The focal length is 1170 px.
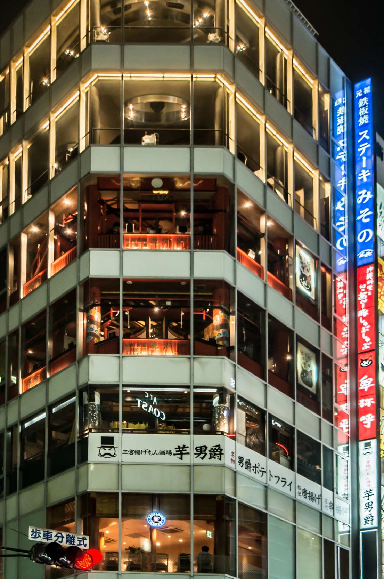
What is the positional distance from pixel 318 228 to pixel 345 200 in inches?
120

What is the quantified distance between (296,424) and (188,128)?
45.5 feet

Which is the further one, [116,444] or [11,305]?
[11,305]

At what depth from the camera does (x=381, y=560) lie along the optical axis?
55.6 m

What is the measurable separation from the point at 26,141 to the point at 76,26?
5.97m

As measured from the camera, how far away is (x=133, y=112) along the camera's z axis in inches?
2045

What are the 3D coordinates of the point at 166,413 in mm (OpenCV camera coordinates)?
(-1019, 5065, 47511)

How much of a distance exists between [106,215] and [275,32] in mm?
13527

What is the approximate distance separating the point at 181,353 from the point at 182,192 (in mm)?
7214

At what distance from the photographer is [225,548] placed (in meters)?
45.8

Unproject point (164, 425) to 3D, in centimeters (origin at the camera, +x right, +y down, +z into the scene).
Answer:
(-110, 552, 4739)

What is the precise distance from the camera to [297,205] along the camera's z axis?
56398 millimetres

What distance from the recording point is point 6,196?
58177mm

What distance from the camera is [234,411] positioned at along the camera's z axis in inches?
1885

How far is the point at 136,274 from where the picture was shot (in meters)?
48.7

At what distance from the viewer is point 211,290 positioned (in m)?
49.1

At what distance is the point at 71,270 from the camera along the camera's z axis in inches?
1985

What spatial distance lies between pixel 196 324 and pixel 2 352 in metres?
11.4

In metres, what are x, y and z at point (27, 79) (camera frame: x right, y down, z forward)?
(-8.06, -10.22, 58.07)
